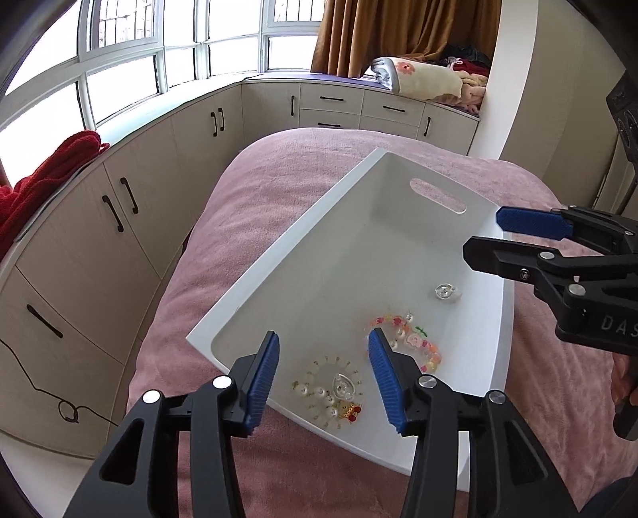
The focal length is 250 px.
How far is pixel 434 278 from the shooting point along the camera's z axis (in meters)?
0.279

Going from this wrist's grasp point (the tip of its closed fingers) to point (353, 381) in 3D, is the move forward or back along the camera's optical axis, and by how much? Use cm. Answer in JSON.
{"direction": "forward", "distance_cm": 7.3}

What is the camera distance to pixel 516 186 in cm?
41.8

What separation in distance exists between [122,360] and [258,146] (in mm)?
747

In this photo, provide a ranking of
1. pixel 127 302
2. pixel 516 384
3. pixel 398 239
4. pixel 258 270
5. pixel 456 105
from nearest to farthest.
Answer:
1. pixel 258 270
2. pixel 516 384
3. pixel 398 239
4. pixel 127 302
5. pixel 456 105

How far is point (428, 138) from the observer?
122.3 centimetres

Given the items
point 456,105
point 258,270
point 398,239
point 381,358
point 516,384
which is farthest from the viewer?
point 456,105

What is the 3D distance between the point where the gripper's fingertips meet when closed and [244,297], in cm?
4.9

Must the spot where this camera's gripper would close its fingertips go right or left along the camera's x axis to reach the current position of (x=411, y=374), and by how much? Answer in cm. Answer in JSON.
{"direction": "right", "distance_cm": 3.5}

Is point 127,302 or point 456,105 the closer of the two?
point 127,302

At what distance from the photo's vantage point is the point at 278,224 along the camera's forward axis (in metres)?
0.304

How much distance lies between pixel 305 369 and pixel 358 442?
8.2 cm

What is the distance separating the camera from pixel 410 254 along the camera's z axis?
0.302 m

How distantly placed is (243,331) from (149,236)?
2.535 ft

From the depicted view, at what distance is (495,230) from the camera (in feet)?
0.725

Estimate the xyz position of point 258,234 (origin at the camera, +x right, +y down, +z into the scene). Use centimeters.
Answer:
(-7.7, -4.9, 29.3)

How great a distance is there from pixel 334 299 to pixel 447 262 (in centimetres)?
16.5

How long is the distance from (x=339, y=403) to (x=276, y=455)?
0.072 metres

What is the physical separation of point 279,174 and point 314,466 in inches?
15.44

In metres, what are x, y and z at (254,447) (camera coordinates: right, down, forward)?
(-0.055, 0.142, 0.159)

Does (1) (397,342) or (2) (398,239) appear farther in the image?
(2) (398,239)

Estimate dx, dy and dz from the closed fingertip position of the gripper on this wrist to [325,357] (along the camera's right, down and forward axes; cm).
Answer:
(0.4, 4.1, 8.5)

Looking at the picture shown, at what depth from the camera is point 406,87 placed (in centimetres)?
96.6

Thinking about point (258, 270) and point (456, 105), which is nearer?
point (258, 270)

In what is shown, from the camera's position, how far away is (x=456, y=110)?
1032 millimetres

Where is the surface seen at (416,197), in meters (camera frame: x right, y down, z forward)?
(0.123, -0.101, 0.291)

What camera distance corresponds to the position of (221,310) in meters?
0.130
